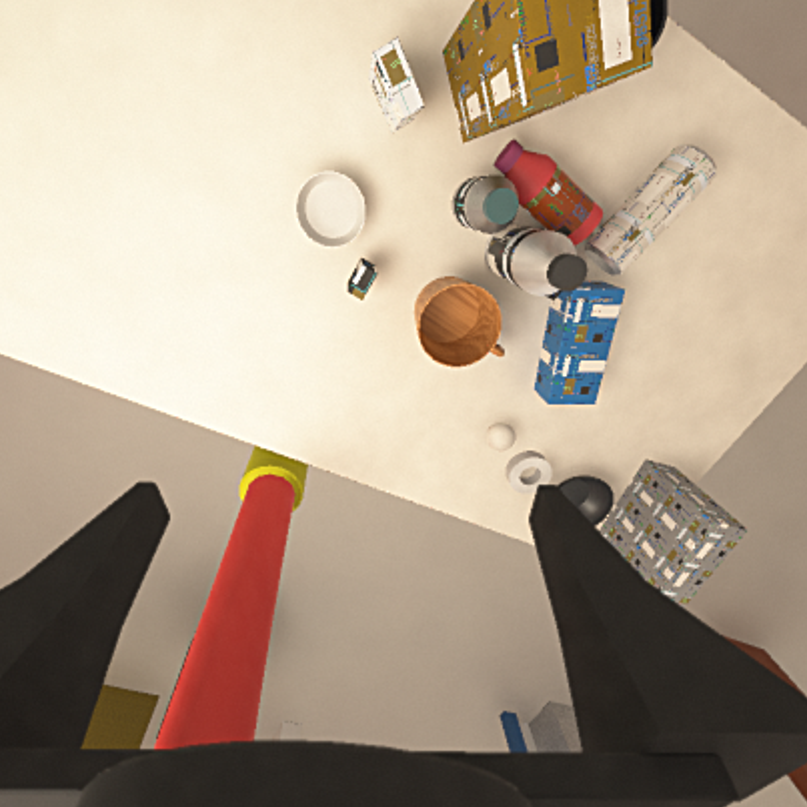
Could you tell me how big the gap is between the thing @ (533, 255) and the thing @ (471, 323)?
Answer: 2.3 cm
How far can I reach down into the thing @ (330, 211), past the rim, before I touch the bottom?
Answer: 2.4 cm
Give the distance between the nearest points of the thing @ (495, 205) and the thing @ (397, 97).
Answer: 8.0 cm
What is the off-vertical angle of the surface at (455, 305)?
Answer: 90°
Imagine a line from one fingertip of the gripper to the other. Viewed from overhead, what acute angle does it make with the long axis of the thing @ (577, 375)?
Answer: 88°
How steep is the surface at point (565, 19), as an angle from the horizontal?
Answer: 0°
